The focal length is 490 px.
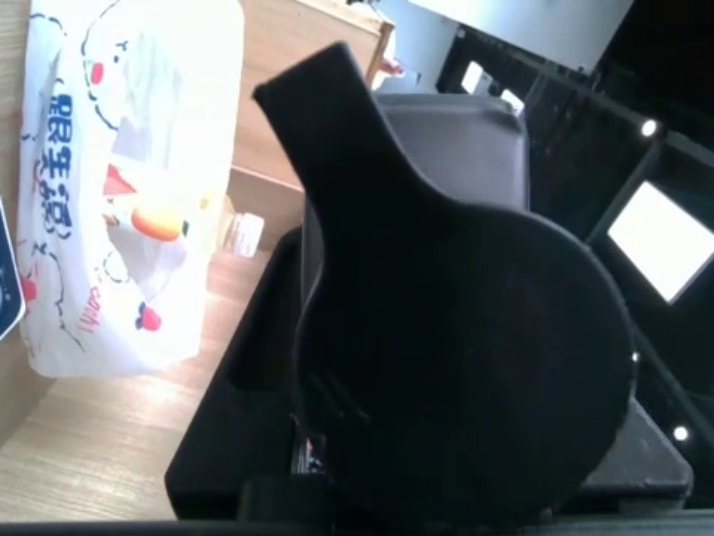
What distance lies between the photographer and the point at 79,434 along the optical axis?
51.6cm

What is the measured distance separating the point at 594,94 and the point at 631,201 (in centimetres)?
137.8

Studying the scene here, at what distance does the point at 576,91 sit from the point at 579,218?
141.0 centimetres

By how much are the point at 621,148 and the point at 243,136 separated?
4.021 m

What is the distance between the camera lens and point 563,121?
193.22 inches

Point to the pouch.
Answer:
(469,328)

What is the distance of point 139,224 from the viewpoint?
41.1cm

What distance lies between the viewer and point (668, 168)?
11.936 feet

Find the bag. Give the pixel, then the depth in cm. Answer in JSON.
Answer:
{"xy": [140, 194], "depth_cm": 40.9}

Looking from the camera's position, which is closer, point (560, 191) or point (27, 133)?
point (27, 133)

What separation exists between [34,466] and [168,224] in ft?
0.946

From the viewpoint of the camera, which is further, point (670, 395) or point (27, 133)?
point (670, 395)

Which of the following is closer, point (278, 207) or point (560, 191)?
point (278, 207)

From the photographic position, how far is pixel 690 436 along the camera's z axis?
111.82 inches

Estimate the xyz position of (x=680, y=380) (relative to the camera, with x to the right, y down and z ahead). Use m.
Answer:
(2.053, 0.714, 3.099)

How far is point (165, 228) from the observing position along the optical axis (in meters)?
0.414

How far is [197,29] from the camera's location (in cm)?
39.4

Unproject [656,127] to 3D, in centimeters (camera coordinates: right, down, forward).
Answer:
(225.5, -106.0, 366.7)

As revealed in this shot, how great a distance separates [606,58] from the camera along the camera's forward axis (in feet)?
14.914
